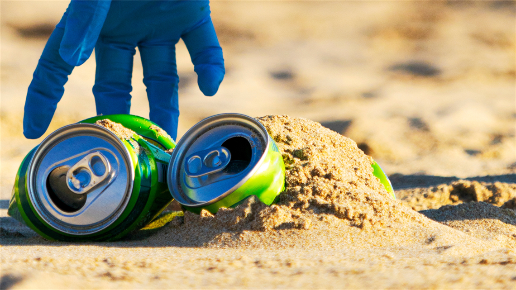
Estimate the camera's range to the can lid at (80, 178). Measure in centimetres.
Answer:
30.7
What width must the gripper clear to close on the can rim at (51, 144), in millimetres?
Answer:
54
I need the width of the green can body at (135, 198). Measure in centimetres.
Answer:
6.0
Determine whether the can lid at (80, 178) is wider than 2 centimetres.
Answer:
yes
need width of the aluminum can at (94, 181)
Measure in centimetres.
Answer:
5.9
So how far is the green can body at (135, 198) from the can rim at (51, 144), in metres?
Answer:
0.051
